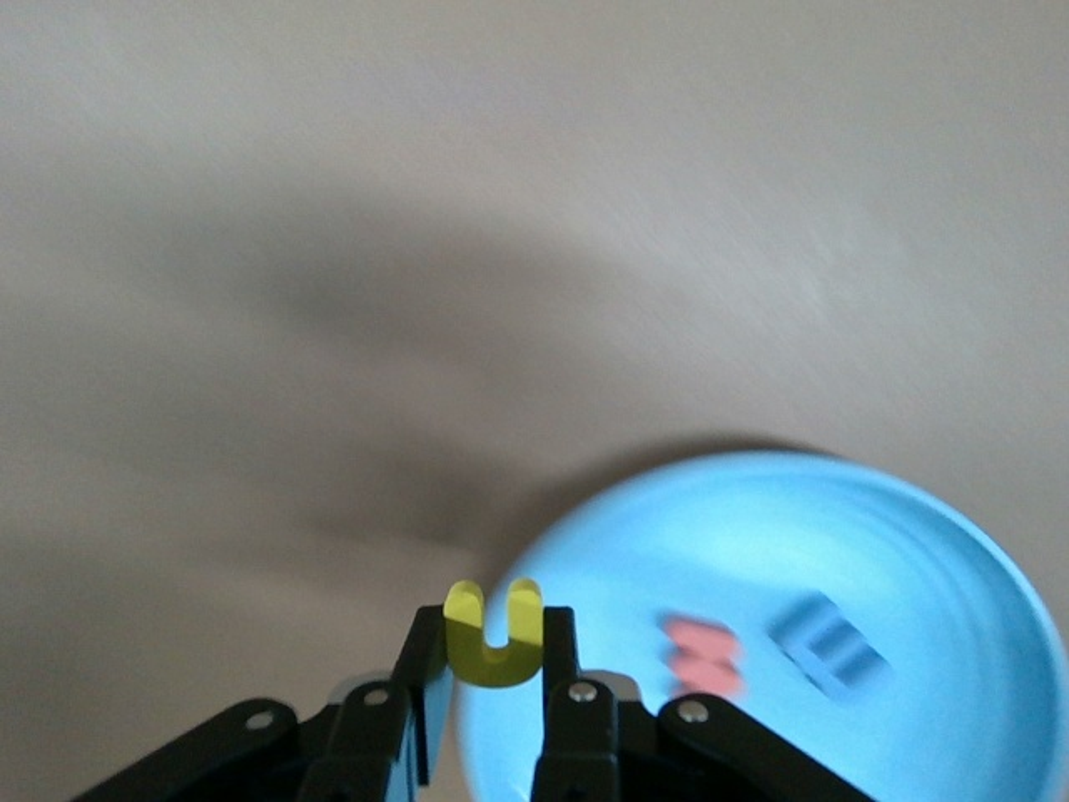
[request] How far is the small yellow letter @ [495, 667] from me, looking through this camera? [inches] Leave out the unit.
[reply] 5.6
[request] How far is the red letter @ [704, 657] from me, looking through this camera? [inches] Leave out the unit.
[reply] 8.9
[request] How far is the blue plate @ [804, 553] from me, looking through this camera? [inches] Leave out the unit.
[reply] 8.7
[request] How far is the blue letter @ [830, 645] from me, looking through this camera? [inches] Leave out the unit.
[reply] 8.8
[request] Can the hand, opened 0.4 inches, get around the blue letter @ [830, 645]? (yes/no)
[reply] no
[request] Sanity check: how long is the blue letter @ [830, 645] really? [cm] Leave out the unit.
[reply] 3.6
